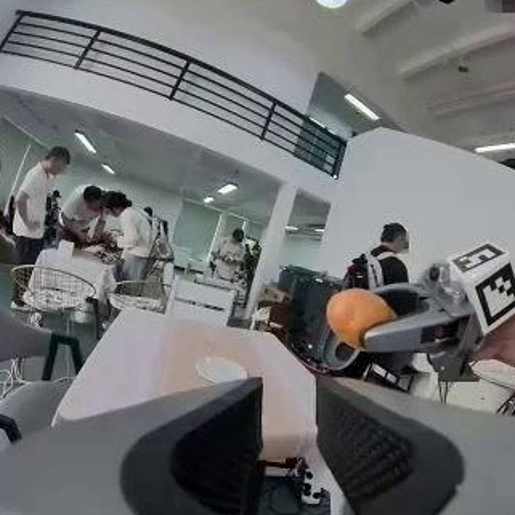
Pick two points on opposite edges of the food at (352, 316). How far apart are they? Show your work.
Actual size: about 6.7 cm
Endpoints: (334, 332), (378, 295)
Size in the image = sqrt((378 - 334)^2 + (332 - 295)^2) = 57 px
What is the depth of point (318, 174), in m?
4.19
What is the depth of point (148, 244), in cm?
194.2
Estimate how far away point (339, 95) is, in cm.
550.0
